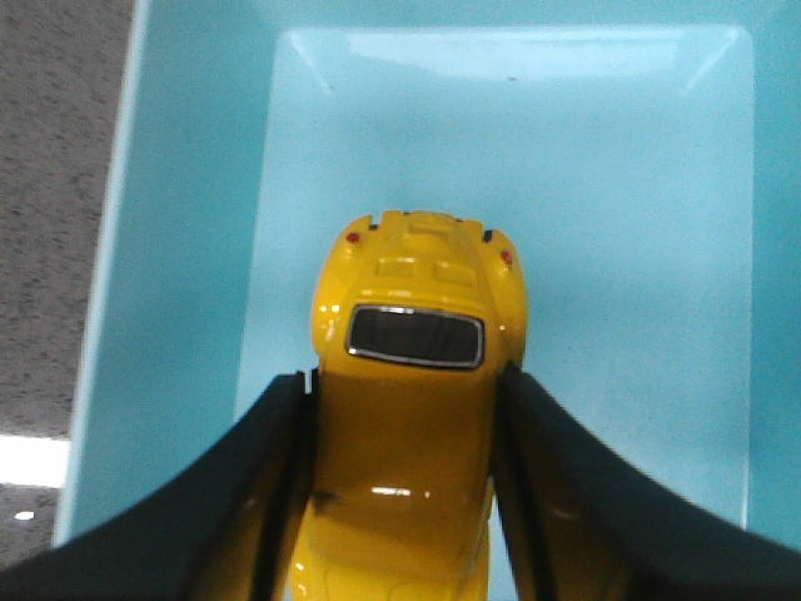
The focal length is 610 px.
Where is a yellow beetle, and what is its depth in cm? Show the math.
Location: (413, 377)
Endpoints: (321, 402), (493, 417)
Size in the image = sqrt((493 - 321)^2 + (417 - 402)^2) = 173 px
Physical size: about 3.3 cm
Depth = focal length * physical size / size in the image = 610 * 3.3 / 173 = 11.6 cm
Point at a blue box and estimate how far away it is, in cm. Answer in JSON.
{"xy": [626, 251], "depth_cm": 26.8}
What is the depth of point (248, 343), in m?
0.285
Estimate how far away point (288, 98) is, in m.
0.298
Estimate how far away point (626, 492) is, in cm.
7.5
